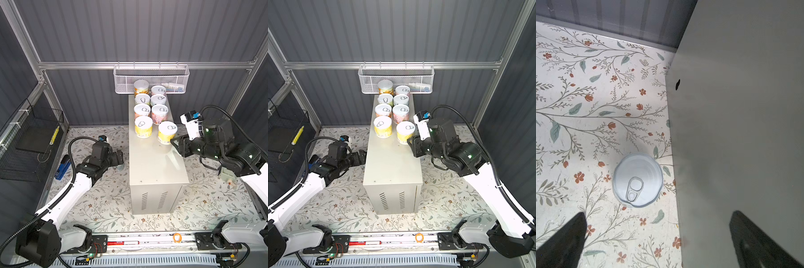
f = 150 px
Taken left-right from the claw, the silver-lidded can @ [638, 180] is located 2.7 cm left.
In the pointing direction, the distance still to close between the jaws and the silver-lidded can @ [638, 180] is 10.9 cm.
